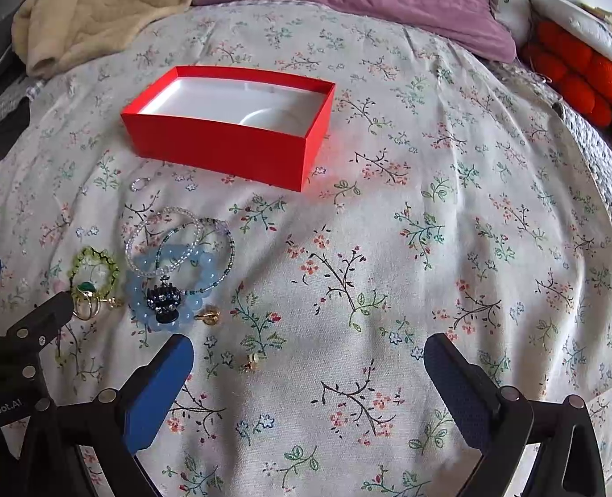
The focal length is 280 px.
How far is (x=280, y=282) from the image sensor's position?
0.604 ft

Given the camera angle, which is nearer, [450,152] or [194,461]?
[194,461]

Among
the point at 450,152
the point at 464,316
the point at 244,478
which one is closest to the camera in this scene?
the point at 244,478

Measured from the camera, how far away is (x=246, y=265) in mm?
192

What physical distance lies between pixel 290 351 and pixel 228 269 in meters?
0.073

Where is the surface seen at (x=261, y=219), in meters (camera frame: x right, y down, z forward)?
(-0.034, -0.023, 0.207)

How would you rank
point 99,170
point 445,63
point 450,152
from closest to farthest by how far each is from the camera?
point 99,170 < point 450,152 < point 445,63

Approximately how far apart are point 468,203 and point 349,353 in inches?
7.26

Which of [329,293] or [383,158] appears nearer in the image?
[329,293]

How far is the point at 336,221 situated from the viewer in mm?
203

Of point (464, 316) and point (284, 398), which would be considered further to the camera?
point (464, 316)

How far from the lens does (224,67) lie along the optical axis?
22.7 cm

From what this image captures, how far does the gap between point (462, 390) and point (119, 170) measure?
31.6 cm

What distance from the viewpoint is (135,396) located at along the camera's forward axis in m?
0.061

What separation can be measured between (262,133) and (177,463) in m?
0.230

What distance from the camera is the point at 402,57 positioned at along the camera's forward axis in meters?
0.323

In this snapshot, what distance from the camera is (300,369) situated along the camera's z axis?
0.155 metres

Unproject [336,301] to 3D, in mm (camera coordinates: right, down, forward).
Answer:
(20, 36, 183)

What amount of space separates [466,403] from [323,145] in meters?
0.242

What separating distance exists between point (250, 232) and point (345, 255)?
0.238ft

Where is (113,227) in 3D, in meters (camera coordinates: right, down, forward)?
(-0.169, -0.020, 0.199)

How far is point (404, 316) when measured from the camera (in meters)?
0.179

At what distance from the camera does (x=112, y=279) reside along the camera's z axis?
0.586 ft
